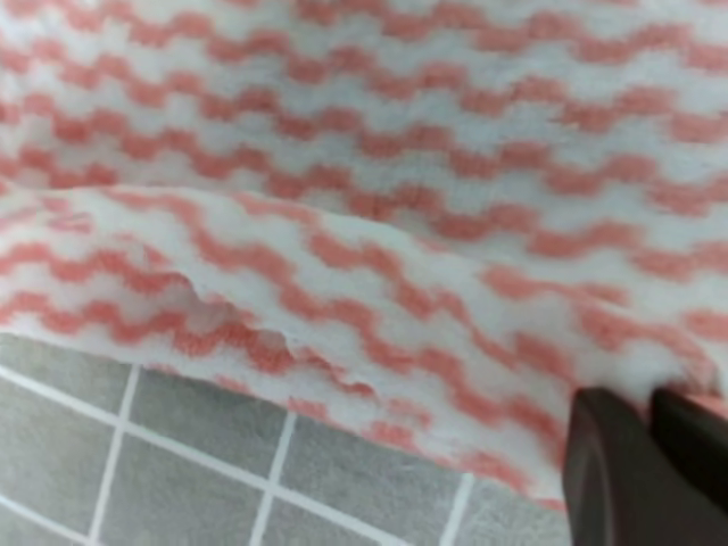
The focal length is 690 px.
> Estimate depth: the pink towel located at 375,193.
15.8 cm
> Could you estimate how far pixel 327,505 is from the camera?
18.8 cm
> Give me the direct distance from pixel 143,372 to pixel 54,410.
3.3 cm
